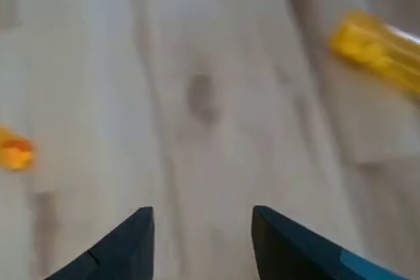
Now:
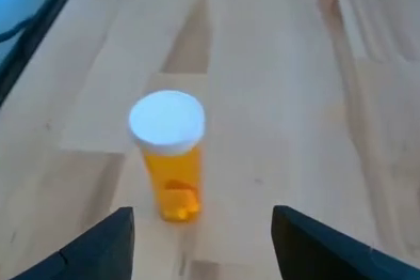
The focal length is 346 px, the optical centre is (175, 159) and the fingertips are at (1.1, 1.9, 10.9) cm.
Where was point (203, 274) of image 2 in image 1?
[43, 201]
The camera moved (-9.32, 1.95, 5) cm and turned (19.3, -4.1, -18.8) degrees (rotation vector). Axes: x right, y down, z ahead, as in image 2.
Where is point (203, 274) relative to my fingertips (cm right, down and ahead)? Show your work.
Same point in image 1: (43, 201)
Lens distortion: small
Without the rotation = (43, 201) rotated by (-19.3, 4.1, 18.8) degrees = (35, 278)
Disparity in x = 35 - 203 = -168 px
Pixels from centre = 35 - 175 = -140 px
Depth = (focal length * move right - pixels from centre * move ahead) / disparity = (346 * (-9.32) - (-140) * 5) / (-168) = (-3224.72 - (-700)) / (-168) = -2524.72 / (-168) = 15.0 cm
Right of the camera = (x - centre x) * depth / focal length = (203 - 175) * 15.0 / 346 = 1.2 cm
Down from the camera = (y - centre y) * depth / focal length = (274 - 159) * 15.0 / 346 = 5.0 cm
From the fingertips = (right, down, depth) - fingertips = (1.2, 5.0, 15.0) - (1.1, 1.9, 10.9) = (0.1, 3.1, 4.1) cm
Between the fingers? no
